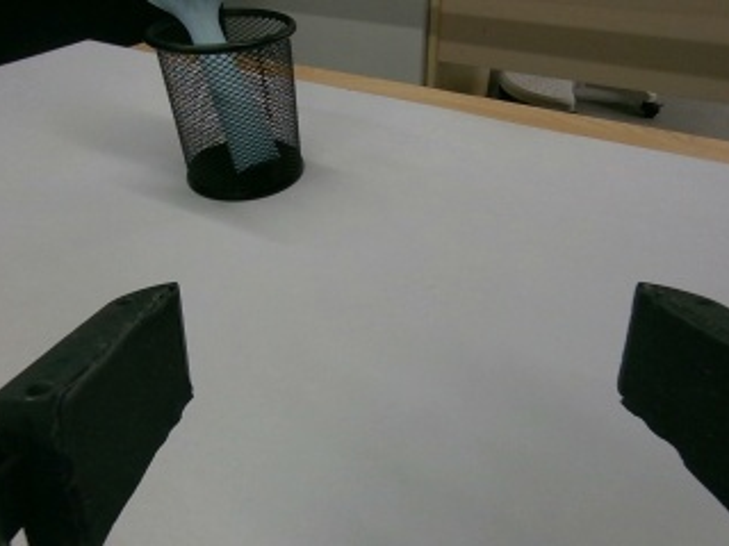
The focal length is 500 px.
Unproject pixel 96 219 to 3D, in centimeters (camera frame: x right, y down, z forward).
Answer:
(-17.0, -3.4, 31.1)

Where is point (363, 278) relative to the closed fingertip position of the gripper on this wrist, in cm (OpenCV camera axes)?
(-0.8, -0.3, 15.1)

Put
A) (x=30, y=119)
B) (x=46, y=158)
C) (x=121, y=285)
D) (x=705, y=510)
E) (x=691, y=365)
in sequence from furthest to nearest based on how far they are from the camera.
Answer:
(x=30, y=119) → (x=46, y=158) → (x=121, y=285) → (x=705, y=510) → (x=691, y=365)

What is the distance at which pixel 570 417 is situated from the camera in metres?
0.196

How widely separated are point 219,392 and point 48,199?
22.1 cm

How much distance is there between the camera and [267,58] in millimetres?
282

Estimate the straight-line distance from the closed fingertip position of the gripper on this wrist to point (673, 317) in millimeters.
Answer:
53

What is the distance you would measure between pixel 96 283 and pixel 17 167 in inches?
7.12

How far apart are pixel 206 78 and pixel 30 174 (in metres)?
0.184

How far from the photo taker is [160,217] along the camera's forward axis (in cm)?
31.2

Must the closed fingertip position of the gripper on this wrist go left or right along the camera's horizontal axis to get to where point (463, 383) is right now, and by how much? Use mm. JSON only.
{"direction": "right", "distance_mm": 34}

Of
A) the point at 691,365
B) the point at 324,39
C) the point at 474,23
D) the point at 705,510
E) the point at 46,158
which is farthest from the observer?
the point at 324,39

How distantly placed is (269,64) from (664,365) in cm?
26.5

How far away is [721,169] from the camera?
1.130 ft

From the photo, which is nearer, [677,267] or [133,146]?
[677,267]

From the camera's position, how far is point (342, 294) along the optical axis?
254mm

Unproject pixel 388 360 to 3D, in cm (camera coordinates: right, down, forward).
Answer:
(1.1, 3.9, 22.1)

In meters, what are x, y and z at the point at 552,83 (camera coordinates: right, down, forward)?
(0.714, -0.724, 1.883)

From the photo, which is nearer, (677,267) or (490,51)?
(677,267)

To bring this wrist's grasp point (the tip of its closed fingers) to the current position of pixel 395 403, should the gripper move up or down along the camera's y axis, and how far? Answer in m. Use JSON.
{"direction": "down", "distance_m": 0.047}

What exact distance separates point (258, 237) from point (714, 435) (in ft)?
0.823

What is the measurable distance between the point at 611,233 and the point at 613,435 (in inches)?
5.54

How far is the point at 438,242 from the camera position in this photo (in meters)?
0.287

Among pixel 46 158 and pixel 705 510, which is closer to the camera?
pixel 705 510

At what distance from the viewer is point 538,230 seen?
0.961 feet

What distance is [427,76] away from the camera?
1.521 m

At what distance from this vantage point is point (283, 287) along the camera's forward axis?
0.851ft
